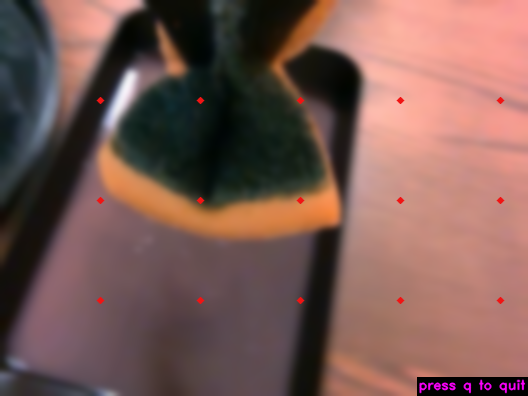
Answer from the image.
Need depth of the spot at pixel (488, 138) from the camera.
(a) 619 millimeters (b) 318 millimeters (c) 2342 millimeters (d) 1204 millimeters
(b)

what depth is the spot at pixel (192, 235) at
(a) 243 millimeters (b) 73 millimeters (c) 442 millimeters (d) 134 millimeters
(a)

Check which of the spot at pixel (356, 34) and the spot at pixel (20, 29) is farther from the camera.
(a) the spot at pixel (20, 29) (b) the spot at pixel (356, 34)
(b)

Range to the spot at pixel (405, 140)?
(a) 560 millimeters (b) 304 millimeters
(b)

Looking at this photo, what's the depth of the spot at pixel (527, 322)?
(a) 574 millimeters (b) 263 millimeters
(b)

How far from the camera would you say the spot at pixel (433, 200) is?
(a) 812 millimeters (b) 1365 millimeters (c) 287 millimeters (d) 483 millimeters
(c)

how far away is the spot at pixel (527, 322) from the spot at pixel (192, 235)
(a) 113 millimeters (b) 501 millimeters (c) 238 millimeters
(c)

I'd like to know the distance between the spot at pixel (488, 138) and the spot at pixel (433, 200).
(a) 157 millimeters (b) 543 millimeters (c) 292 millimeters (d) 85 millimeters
(d)

